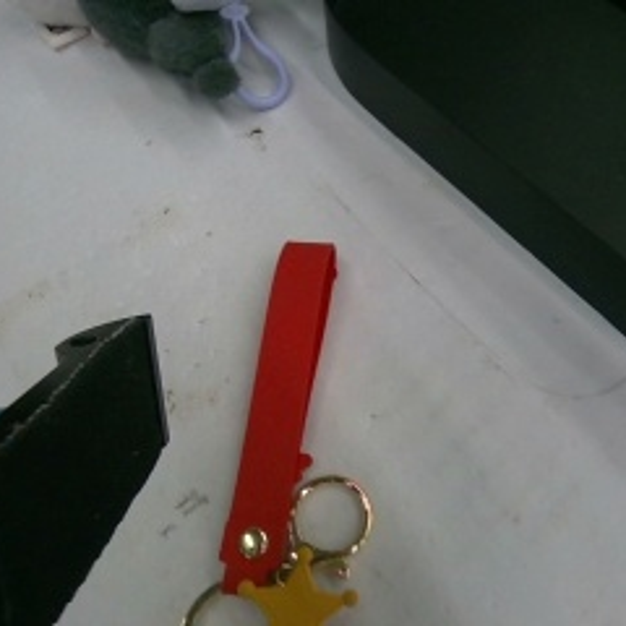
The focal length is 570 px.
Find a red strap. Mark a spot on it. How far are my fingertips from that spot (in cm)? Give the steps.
Where the fingertips would meet: pixel (414, 345), depth ≈ 11.2 cm
Red strap: pixel (275, 462), depth ≈ 16.0 cm
Ahead = object depth − fingertip depth = 16.0 − 11.2 = 4.8 cm
Right of the fingertips ≈ -3.5 cm
Down from the fingertips ≈ 3.6 cm
Straight-line distance = √(ahead² + right² + down²) = √(4.8² + (-3.5)² + 3.6²) = 6.9 cm
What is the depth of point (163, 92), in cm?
24.3
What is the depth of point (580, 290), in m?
0.191
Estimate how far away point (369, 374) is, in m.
0.181
